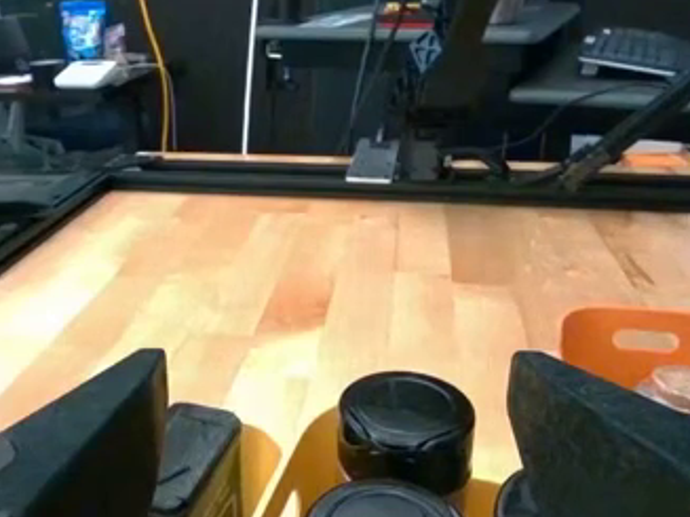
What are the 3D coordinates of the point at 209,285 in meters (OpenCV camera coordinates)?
(-0.112, 0.022, 0.554)

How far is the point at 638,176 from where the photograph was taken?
82.1 centimetres

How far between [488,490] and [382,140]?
2.156ft

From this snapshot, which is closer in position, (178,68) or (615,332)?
(615,332)

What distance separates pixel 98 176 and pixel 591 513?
77.0 cm

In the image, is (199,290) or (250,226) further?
(250,226)

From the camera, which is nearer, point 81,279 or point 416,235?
point 81,279

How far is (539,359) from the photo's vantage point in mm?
101

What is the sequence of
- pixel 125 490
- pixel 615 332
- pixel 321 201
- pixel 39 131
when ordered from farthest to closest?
pixel 39 131
pixel 321 201
pixel 615 332
pixel 125 490

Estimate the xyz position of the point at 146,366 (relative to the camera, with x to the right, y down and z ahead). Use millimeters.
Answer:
(-28, 15, 93)

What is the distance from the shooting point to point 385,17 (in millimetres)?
1210

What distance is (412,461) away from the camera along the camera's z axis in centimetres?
21.2

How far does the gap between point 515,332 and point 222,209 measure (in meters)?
0.353

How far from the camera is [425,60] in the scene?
70.0 centimetres

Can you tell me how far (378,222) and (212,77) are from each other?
1.988 meters

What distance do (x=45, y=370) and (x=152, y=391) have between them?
38.2 cm

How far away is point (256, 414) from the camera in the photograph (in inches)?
15.68

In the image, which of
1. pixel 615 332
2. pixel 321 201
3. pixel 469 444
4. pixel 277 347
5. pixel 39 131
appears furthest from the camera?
pixel 39 131

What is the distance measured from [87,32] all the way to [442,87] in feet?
6.469

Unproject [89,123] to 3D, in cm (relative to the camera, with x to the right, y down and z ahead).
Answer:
(-119.7, -63.4, 307.6)

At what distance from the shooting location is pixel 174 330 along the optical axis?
485 millimetres

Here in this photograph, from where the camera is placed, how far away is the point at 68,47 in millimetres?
2319

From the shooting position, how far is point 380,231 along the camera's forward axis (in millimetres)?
675
